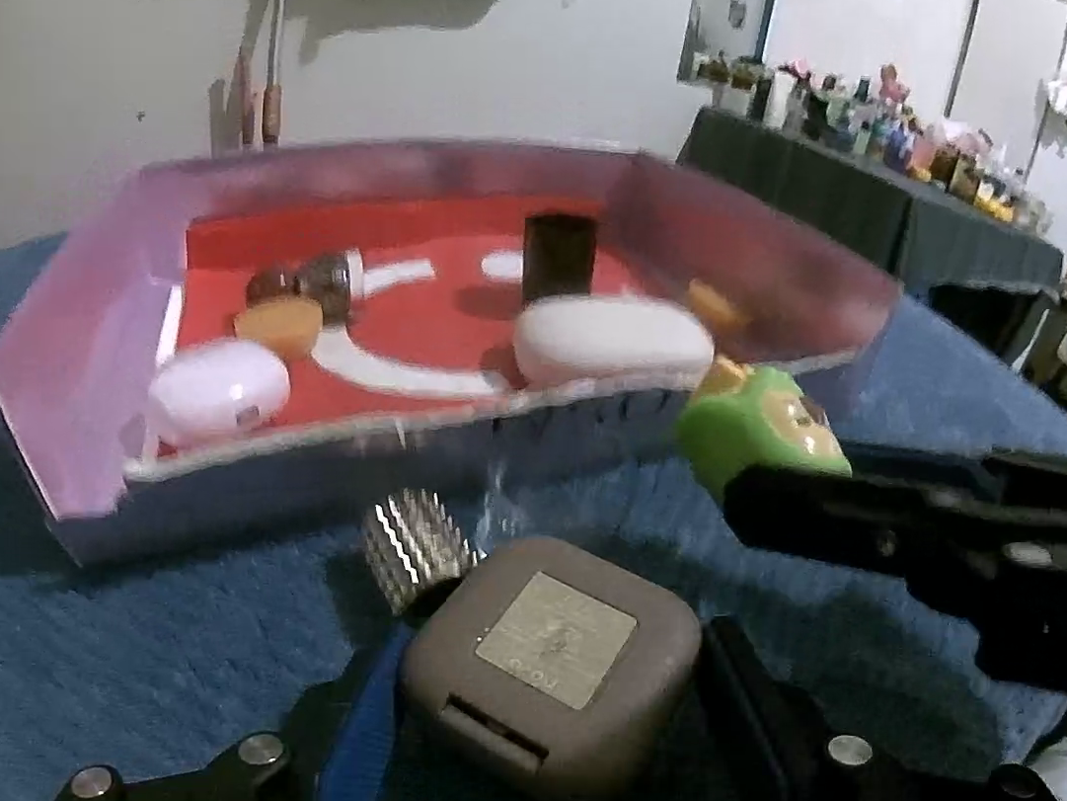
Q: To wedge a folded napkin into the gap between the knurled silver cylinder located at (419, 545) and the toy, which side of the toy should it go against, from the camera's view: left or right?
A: left
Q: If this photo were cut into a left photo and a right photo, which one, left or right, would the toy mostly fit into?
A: right
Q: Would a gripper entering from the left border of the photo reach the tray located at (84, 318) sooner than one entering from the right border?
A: yes
